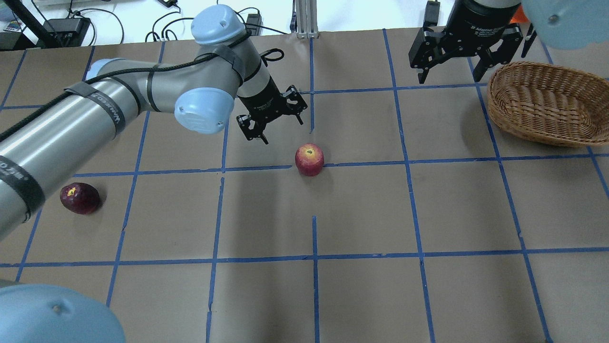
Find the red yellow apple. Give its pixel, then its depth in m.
(309, 157), 0.831 m
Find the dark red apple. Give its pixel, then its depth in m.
(82, 198), 0.808 m
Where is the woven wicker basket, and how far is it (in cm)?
(554, 105), 90.0 cm
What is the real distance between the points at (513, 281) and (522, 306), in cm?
5.1
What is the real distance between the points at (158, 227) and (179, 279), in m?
0.144
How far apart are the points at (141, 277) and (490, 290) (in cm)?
80.4
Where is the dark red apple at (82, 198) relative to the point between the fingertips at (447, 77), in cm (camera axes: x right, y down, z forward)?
-78.5, 22.7, 24.2
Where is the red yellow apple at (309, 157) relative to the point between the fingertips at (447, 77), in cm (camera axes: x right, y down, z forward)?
-23.3, 12.5, 26.4
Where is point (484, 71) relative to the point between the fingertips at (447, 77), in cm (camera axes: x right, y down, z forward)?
4.5, 0.0, -3.2
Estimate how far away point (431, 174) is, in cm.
86.0
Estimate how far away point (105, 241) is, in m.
0.830
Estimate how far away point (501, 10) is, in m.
0.413
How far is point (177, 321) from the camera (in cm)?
74.3
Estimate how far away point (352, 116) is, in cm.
94.3
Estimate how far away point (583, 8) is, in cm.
24.9
